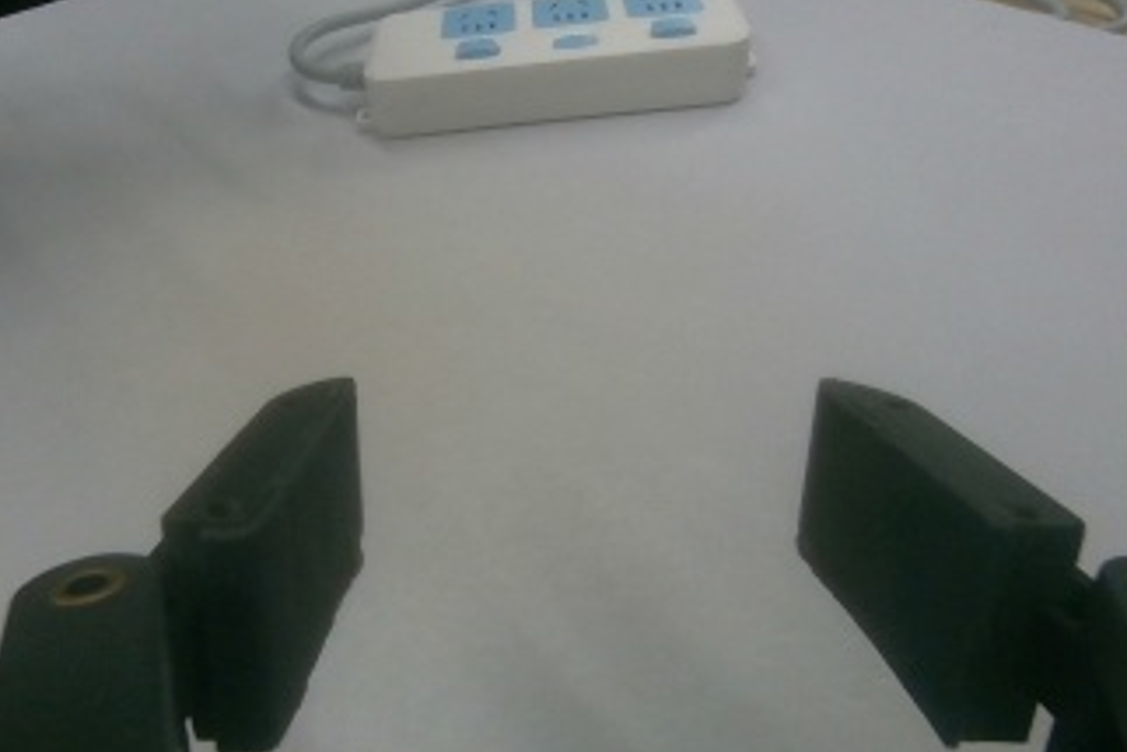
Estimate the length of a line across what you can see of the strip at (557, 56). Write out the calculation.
Actual size: about 16.2 cm
Edges: (365, 77), (751, 36)
Size in the image = sqrt((751 - 365)^2 + (77 - 36)^2) = 388 px
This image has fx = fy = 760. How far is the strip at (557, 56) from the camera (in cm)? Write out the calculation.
Depth = focal length * actual size / size in the image = 760 * 16.2 / 388 = 31.7 cm
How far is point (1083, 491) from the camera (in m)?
0.193
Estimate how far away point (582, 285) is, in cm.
26.0
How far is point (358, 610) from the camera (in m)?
0.191
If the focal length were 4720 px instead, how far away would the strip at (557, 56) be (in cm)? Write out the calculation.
Depth = focal length * actual size / size in the image = 4720 * 16.2 / 388 = 197.1 cm
